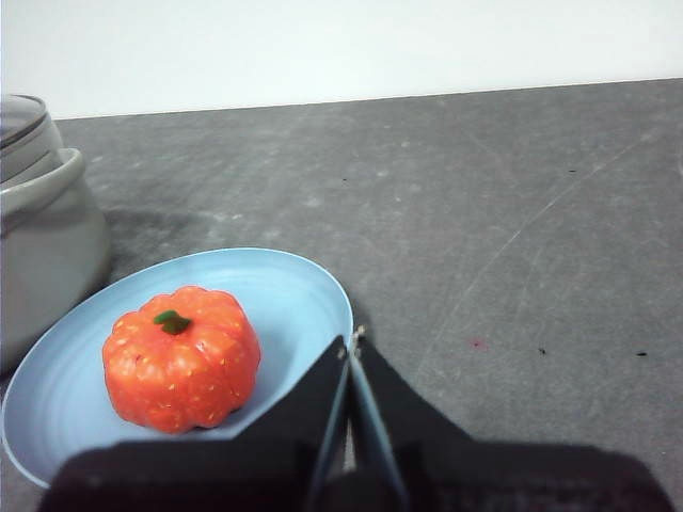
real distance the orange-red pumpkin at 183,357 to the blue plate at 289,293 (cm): 11.8
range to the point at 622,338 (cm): 28.0
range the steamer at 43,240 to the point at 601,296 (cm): 35.2
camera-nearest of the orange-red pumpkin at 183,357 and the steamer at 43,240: orange-red pumpkin
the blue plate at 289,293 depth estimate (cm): 34.4
